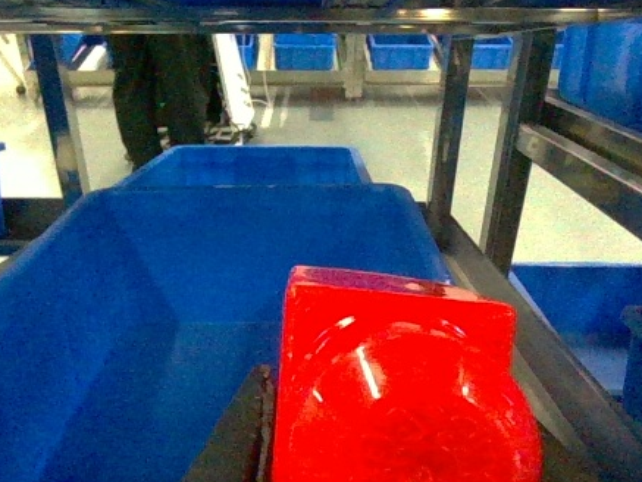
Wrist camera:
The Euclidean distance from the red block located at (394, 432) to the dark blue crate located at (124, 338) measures 61.9 centimeters.
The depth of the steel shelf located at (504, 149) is 101.4 centimeters.
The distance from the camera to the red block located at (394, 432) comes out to 6.4 centimeters.
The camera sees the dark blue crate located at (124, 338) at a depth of 63.6 centimeters.
